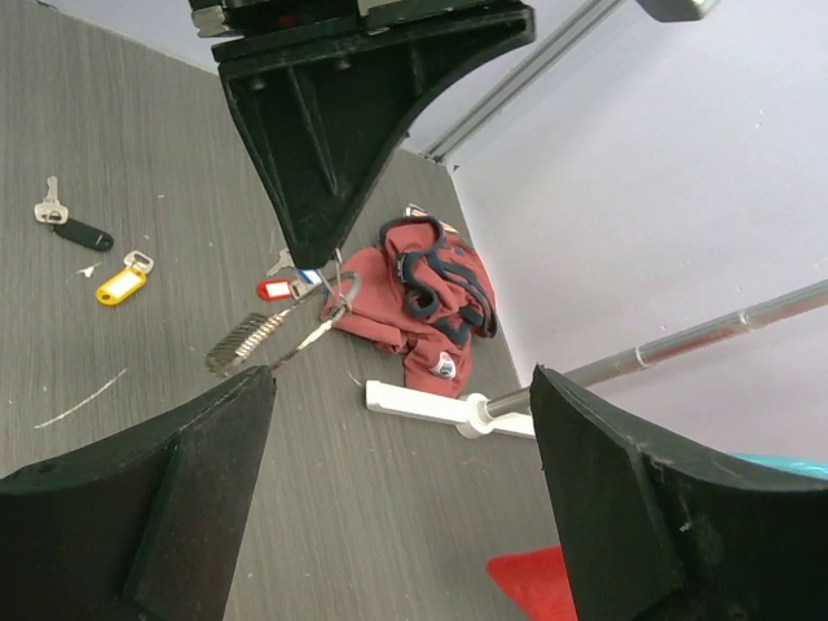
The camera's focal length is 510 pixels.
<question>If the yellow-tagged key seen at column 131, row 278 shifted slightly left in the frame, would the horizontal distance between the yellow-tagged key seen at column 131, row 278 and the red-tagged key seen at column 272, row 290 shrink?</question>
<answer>no</answer>
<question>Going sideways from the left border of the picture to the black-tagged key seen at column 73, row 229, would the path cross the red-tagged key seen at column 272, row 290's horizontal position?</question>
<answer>no</answer>
